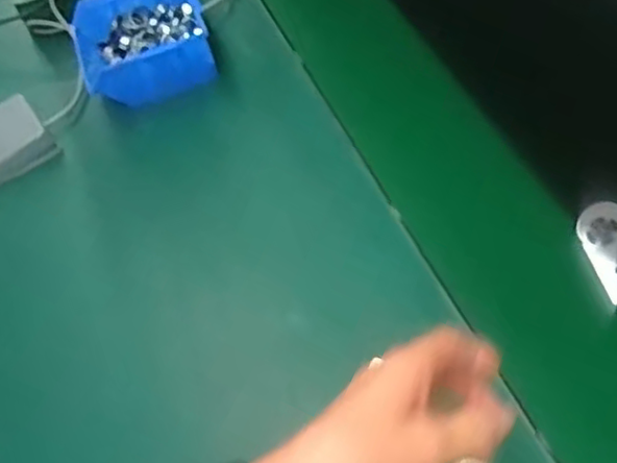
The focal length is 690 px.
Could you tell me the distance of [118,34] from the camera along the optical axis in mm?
720

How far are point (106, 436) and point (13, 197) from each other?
0.277 m

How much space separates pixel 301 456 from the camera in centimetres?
28.7

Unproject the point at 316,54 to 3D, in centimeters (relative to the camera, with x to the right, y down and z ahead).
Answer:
(1.2, -23.1, 90.1)

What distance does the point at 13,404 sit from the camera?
2.358 ft

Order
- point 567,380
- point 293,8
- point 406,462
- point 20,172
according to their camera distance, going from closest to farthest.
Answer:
point 406,462
point 567,380
point 20,172
point 293,8

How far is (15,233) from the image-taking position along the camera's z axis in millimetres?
652

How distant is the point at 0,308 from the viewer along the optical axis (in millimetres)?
659

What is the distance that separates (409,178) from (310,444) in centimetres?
70.7

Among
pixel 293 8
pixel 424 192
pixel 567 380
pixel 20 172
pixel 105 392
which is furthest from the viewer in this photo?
pixel 424 192

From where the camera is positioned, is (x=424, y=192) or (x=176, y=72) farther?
(x=424, y=192)

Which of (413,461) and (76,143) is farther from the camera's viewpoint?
(76,143)

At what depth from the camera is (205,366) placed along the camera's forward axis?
0.802 meters

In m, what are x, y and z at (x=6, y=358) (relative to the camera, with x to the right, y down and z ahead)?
(-0.277, 0.117, 0.688)

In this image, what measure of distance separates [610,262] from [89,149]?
1.599 ft

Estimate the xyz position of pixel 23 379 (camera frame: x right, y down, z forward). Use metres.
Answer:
(-0.270, 0.141, 0.709)

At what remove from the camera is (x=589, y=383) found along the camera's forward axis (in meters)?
0.503

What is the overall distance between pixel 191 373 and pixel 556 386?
0.432m

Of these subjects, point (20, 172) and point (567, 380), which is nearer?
point (567, 380)

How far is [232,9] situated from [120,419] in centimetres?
45.8

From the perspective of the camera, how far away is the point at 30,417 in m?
0.734

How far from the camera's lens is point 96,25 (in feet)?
2.381

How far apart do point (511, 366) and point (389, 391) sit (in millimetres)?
246
